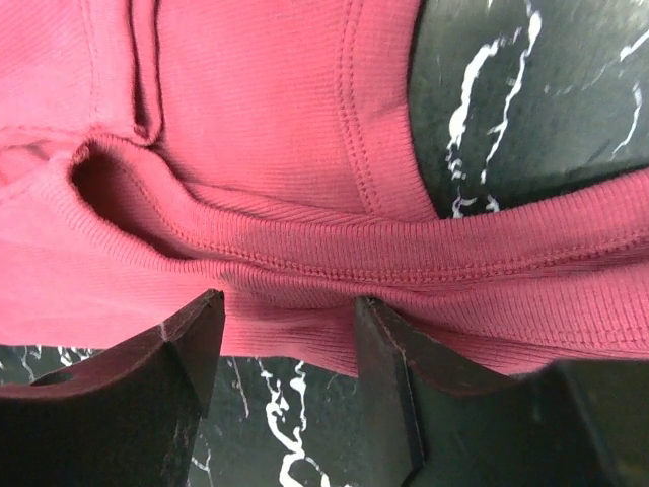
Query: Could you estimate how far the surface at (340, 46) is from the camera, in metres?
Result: 0.117
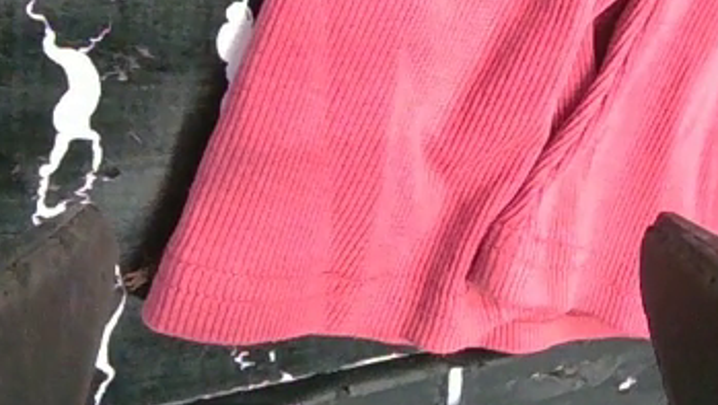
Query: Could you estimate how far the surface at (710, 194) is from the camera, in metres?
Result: 0.267
